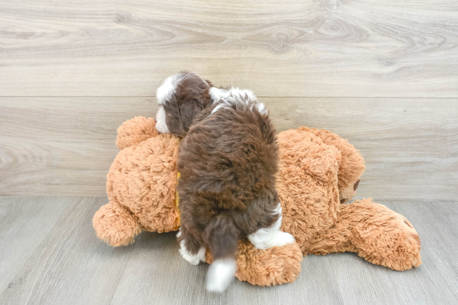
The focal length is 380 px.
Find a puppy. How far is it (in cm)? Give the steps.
Location: (221, 171)
Edges: (198, 76), (225, 289)
Apparent size = sqrt((225 - 198)^2 + (289 - 76)^2) = 215 px
Real size ≈ 28.6 cm
Depth = focal length * real size / apparent size = 380 * 28.6 / 215 = 50.5 cm
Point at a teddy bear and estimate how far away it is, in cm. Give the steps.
Location: (298, 189)
Edges: (106, 180), (412, 226)
Apparent size = sqrt((412 - 106)^2 + (226 - 180)^2) = 309 px
Real size ≈ 48.5 cm
Depth = focal length * real size / apparent size = 380 * 48.5 / 309 = 59.6 cm
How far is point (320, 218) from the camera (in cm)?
58.8
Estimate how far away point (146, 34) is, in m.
0.666
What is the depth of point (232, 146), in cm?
49.7
